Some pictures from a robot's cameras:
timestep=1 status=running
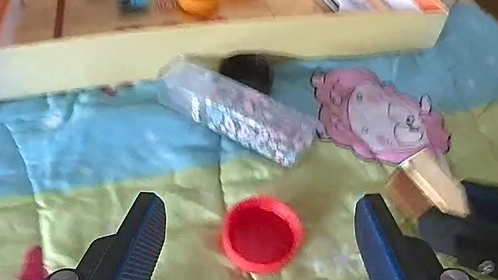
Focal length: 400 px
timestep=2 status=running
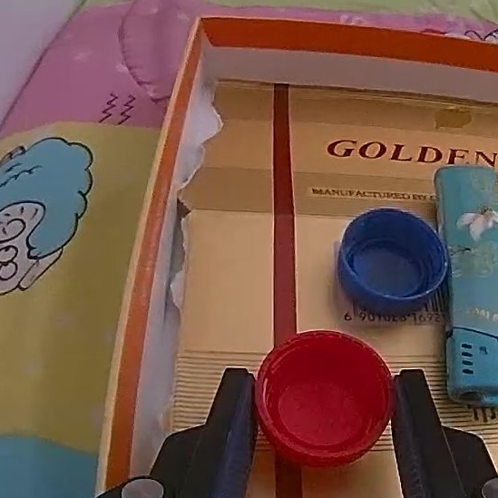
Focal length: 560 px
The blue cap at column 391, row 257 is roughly 32mm across.
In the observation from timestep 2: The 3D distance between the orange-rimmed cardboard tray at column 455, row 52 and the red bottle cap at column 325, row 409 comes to 175mm.
